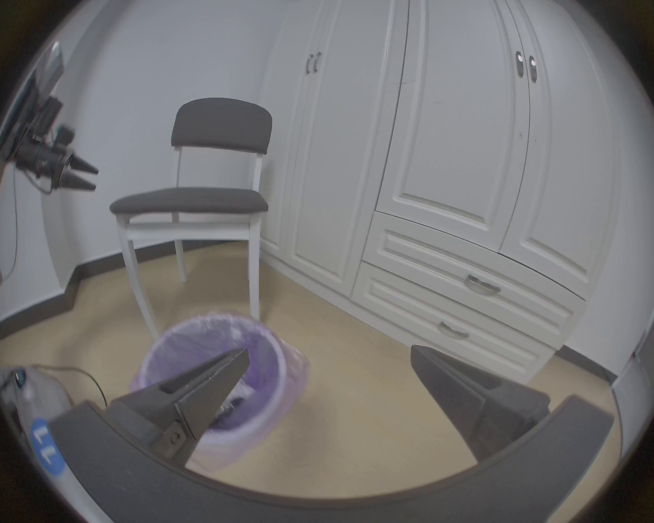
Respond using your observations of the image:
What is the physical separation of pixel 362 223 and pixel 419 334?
454 mm

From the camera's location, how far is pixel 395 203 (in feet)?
1.71

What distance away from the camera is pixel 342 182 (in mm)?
611

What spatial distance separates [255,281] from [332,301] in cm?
41.9

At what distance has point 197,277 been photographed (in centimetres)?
76.1

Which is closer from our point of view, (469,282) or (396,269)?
(469,282)

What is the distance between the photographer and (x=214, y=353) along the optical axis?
11.37 inches

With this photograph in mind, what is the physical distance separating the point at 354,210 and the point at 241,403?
0.62 meters

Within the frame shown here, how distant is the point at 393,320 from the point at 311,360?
33.1cm

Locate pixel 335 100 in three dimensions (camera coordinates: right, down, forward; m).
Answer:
(0.031, -0.608, 0.526)

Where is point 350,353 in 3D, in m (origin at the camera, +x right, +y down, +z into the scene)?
(0.080, 0.314, 0.564)

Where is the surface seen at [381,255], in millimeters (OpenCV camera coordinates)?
(186, -20, 590)

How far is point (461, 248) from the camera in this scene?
0.43 metres

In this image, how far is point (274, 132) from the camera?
737 mm

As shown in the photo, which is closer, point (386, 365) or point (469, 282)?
point (469, 282)

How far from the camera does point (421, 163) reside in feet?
1.45

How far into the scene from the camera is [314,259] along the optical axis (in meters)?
0.78

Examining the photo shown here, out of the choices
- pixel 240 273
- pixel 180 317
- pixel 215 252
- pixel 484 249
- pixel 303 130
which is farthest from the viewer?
pixel 215 252

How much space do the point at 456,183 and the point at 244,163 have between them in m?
1.22

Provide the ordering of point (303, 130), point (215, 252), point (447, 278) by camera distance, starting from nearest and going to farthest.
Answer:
point (447, 278) → point (303, 130) → point (215, 252)

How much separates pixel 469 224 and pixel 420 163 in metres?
0.22

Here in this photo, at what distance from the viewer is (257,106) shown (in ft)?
1.72
